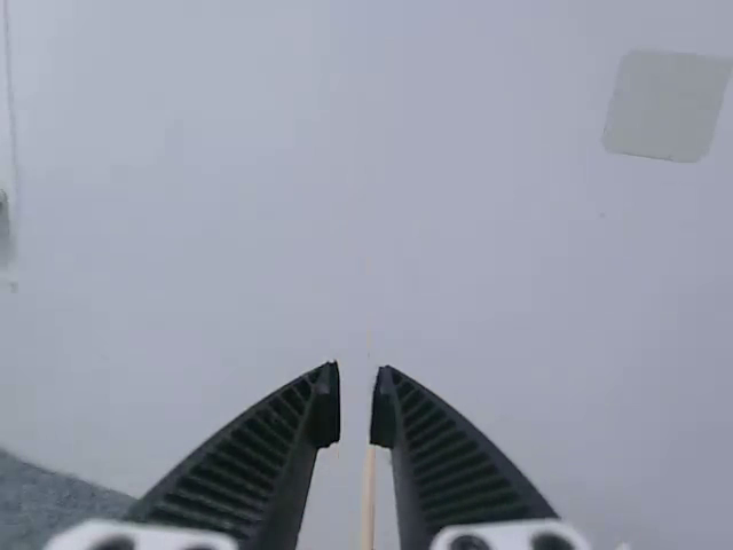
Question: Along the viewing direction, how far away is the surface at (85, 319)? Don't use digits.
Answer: forty-nine centimetres

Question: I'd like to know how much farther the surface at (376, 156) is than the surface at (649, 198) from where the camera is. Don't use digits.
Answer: five centimetres

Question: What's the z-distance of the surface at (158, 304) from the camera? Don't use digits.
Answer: forty-six centimetres

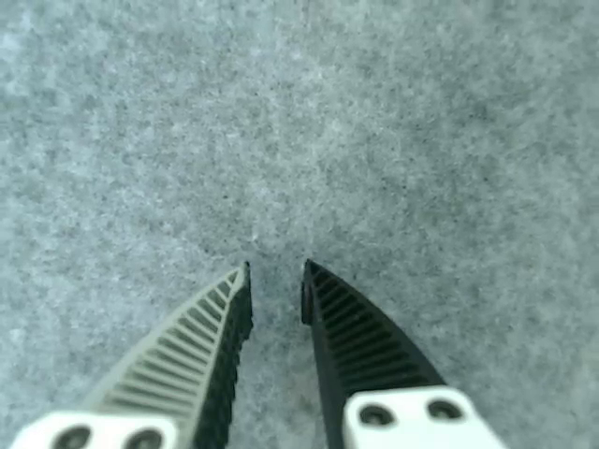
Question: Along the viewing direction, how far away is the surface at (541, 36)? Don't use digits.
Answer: thirteen centimetres

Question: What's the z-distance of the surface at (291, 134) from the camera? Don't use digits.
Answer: thirteen centimetres

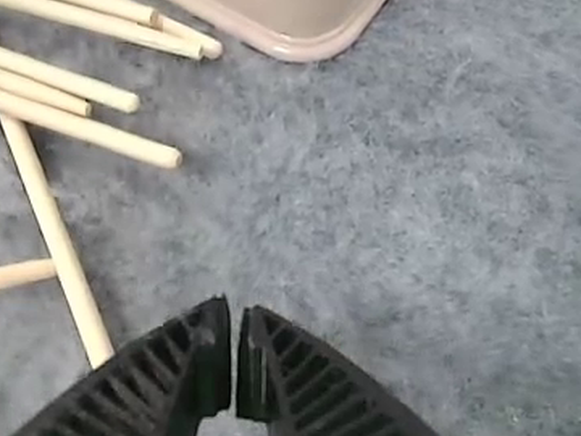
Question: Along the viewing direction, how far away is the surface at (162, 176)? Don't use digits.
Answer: nineteen centimetres

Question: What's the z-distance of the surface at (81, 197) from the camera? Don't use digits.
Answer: nineteen centimetres

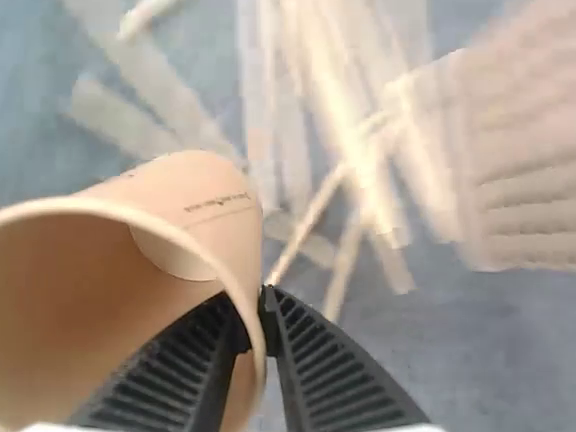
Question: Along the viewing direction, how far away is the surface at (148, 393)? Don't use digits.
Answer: nine centimetres

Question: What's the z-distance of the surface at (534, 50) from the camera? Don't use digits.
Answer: twenty-one centimetres

